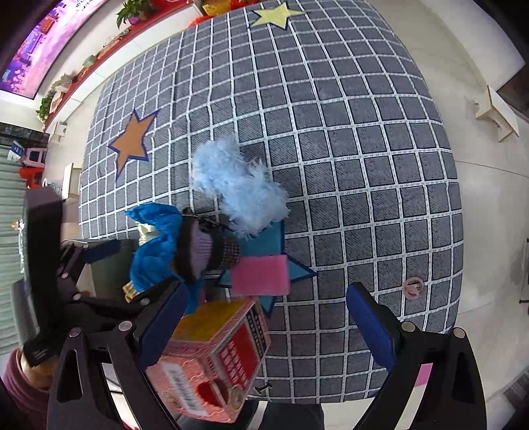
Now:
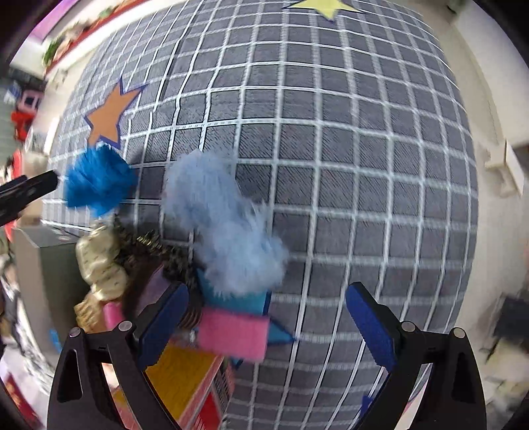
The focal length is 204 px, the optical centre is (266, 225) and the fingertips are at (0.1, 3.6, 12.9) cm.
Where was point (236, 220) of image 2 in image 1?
[244, 176]
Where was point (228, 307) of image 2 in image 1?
[252, 252]
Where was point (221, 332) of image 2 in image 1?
[249, 277]
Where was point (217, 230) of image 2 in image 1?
[233, 188]
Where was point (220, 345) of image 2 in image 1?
[250, 290]
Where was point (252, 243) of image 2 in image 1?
[257, 186]
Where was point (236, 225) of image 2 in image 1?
[245, 179]
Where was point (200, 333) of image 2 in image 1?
[233, 284]
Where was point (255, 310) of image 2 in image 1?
[274, 250]
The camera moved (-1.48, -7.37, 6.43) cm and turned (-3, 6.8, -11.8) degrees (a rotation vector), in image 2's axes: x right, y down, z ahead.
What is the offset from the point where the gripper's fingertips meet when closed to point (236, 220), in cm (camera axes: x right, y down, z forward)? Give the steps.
In image 1: (244, 176)
Lens distortion: small
Corrected for the turn = (244, 176) rotated by (3, -6.8, 11.8) degrees = (231, 158)
Shift in y = 158 − 220 = -62 px
Pixels from centre = 158 − 225 = -67 px
Depth = (focal length × move down − pixels from centre × move ahead) / shift = (204 × (-7.37) − (-67) × 6.43) / (-62) = (-1503.48 − (-430.81)) / (-62) = -1072.67 / (-62) = 17.3 cm
Right of the camera = (x − centre x) × depth / focal length = (236 − 266) × 17.3 / 204 = -2.5 cm
Down from the camera = (y − centre y) × depth / focal length = (220 − 225) × 17.3 / 204 = -0.4 cm
Offset = (right, down, depth) − fingertips = (-2.5, -0.4, 17.3) − (0.1, 3.6, 12.9) = (-2.6, -4.0, 4.4) cm
If I closed now, would that point be between the fingertips? no
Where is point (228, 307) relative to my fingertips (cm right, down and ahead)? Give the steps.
In image 1: (252, 252)
Lens distortion: too large to triangulate
Depth by eye ≈ 19.7 cm
Right of the camera ≈ -4.0 cm
Down from the camera ≈ 8.5 cm
Offset = (right, down, depth) − fingertips = (-4.0, 8.5, 19.7) − (0.1, 3.6, 12.9) = (-4.1, 4.9, 6.8) cm
If I closed now, would that point be between the fingertips? no
